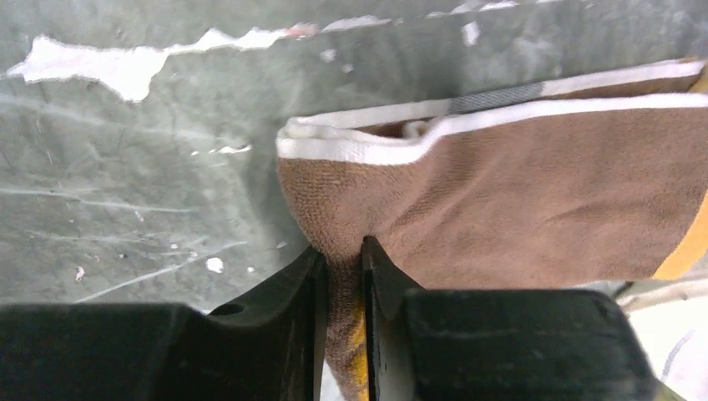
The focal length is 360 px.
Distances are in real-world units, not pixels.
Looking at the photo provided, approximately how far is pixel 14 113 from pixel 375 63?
0.373 ft

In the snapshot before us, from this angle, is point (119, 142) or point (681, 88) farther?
point (681, 88)

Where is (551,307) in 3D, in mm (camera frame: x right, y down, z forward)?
(18, 10, 34)

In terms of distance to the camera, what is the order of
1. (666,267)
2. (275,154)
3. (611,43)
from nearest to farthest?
(275,154) → (611,43) → (666,267)

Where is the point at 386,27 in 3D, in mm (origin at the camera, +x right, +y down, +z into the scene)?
(10, -63, 132)

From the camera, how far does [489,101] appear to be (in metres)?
0.160

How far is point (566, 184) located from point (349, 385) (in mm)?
141

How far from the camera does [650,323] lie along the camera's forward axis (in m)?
0.311

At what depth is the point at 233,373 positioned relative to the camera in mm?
47

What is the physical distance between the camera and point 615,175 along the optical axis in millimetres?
185

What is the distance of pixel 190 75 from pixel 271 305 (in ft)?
0.270

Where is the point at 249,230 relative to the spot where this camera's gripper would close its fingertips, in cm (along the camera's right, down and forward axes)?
(-4.1, -0.6, 0.1)

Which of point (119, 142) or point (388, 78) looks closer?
point (119, 142)

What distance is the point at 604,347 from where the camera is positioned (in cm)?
3.1

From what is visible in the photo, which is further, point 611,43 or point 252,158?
point 611,43

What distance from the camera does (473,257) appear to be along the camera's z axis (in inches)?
7.40

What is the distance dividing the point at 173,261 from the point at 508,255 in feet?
0.538

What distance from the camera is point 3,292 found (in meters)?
0.125

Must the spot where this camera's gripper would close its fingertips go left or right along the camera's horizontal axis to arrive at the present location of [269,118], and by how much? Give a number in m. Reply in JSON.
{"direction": "left", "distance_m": 0.027}

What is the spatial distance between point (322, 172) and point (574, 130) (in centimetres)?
12.3

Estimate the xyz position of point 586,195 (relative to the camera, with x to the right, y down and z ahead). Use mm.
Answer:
(119, -2, 190)

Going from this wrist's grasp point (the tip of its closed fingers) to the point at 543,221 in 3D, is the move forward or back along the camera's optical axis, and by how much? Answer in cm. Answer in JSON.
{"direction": "forward", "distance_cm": 4.3}

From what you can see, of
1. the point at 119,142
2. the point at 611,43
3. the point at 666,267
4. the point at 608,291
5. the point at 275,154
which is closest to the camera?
the point at 119,142

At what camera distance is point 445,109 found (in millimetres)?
154

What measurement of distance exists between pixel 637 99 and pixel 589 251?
9.0 centimetres

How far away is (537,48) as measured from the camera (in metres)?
0.162

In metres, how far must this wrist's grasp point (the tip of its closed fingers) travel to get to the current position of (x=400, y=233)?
0.023
